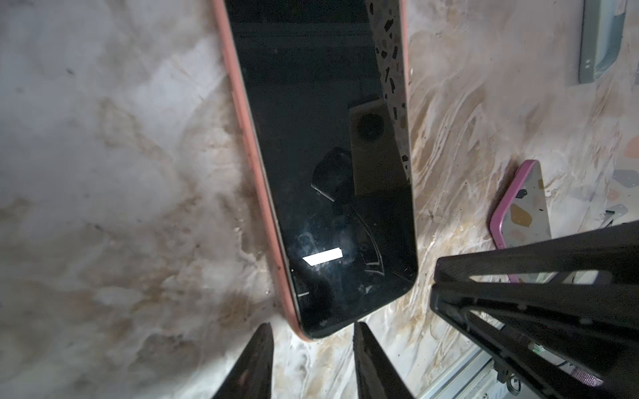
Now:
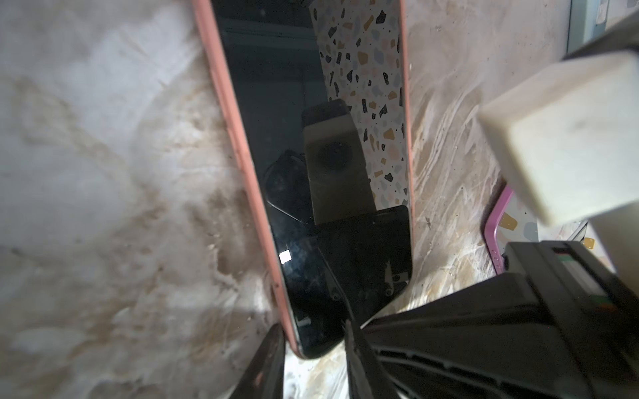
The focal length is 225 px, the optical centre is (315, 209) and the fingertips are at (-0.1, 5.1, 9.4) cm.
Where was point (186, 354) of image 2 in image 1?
[216, 318]
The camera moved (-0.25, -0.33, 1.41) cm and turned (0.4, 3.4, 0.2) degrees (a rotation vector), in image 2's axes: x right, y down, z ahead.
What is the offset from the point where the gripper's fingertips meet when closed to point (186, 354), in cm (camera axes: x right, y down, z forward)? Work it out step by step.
Match in image 1: (216, 318)
Lens distortion: small
Without the rotation = (216, 318) rotated by (-0.4, -3.4, -0.2) degrees = (200, 323)
Disparity in y = 323 - 354 = -31 px
Pixels from centre = 323 - 209 = 114 px
Depth = (focal length · move down - pixels from centre · move ahead) / disparity = (225 · (-0.33) - 114 · 1.41) / (-31) = (-74.25 - 160.74) / (-31) = -234.99 / (-31) = 7.6 cm
Right of the camera ≈ -4.3 cm
Down from the camera ≈ 4.6 cm
From the fingertips = (right, down, depth) - fingertips = (-4.3, 4.6, 7.6) - (-0.1, 5.1, 9.4) = (-4.2, -0.5, -1.8) cm
Between the fingers? maybe
